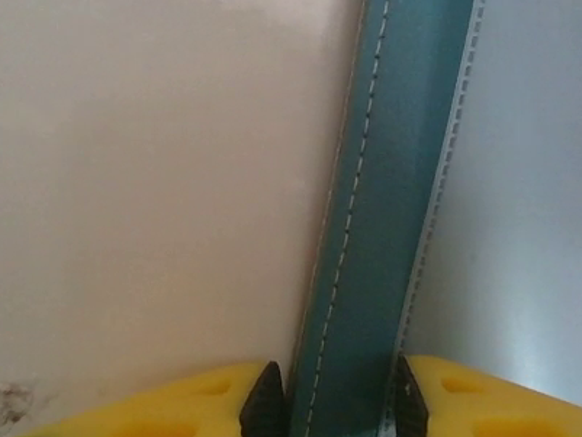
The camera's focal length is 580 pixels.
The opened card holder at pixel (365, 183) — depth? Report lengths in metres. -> Roughly 0.088 m from the viewpoint.
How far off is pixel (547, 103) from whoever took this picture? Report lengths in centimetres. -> Roughly 9.1 cm.
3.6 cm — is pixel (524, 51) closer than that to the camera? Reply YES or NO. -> NO
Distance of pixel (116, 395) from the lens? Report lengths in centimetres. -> Close to 9.0 cm.
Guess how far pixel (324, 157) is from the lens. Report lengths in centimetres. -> It's about 9.0 cm away.
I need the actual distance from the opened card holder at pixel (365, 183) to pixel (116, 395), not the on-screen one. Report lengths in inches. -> Close to 1.9 in.
